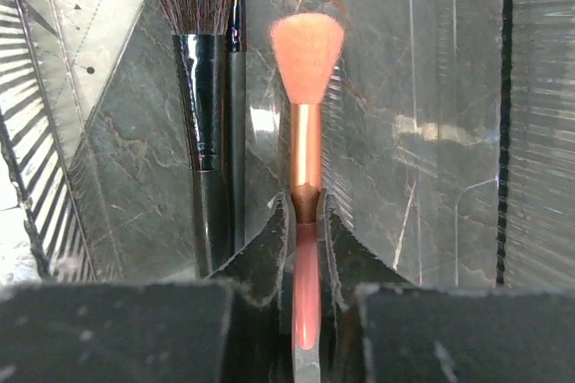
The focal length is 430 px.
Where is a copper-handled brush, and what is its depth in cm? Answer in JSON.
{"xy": [307, 34], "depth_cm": 13.2}
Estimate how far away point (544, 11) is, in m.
0.10
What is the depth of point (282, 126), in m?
0.15
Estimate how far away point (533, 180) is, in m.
0.11
